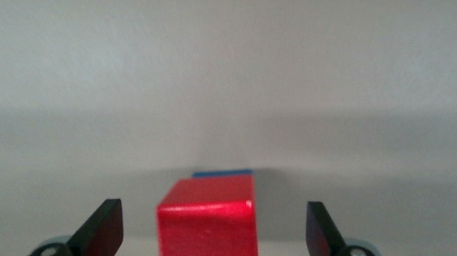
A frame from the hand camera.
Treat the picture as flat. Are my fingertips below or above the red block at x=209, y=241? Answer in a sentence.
In the picture, the fingertips are above the red block at x=209, y=241.

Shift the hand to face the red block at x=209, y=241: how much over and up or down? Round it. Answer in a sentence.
Adjust 0.00 m left and 0.02 m down.

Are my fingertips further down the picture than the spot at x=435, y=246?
No.

